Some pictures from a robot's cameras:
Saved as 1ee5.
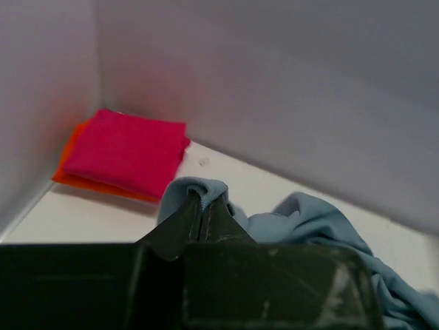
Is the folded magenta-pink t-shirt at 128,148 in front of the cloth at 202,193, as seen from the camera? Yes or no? No.
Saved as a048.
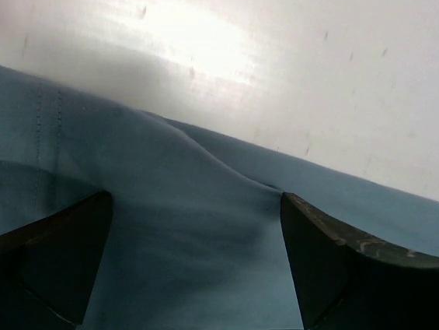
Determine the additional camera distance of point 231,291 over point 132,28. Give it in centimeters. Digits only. 4.4
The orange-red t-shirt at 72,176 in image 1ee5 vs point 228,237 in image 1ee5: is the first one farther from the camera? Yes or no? Yes.
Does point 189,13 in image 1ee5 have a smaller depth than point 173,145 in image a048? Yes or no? No.
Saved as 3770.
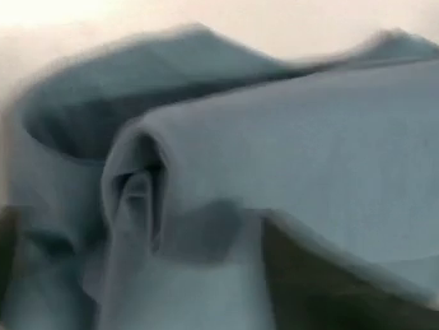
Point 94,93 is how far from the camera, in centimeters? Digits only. 23.4
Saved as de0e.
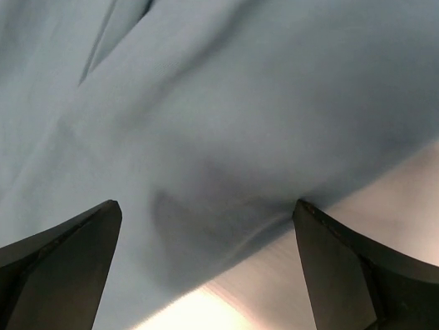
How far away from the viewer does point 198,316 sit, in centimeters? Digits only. 20.2
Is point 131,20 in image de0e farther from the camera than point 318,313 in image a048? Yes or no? Yes.
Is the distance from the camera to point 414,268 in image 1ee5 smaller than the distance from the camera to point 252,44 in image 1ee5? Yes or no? No.
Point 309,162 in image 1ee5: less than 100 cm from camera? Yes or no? Yes.
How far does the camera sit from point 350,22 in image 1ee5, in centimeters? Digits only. 48.8
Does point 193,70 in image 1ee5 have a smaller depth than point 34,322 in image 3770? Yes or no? No.
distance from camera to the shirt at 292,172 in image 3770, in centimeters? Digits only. 18.5
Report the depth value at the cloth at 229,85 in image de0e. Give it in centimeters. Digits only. 14.3
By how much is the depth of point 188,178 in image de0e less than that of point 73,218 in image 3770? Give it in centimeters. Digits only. 6.6
